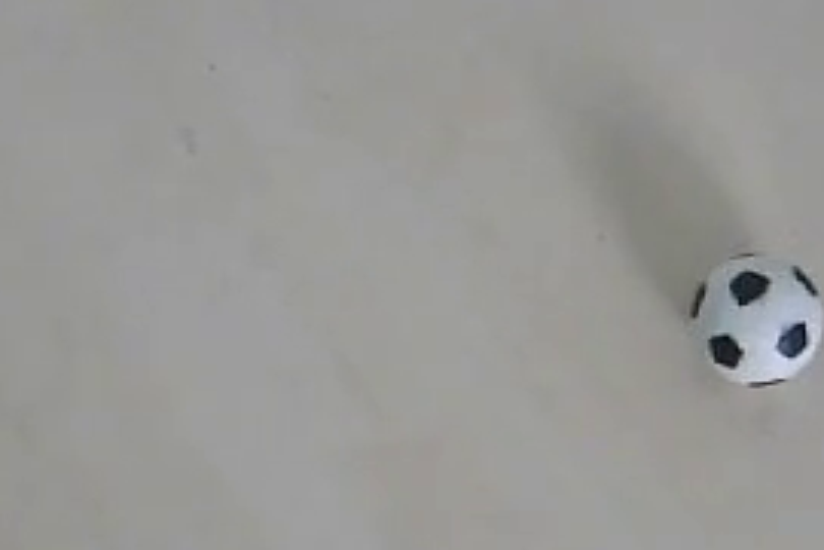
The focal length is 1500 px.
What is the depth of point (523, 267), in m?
0.433
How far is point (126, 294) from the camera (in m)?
0.434
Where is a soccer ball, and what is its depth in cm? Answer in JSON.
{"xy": [761, 313], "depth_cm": 39.1}
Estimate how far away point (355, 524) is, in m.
0.414
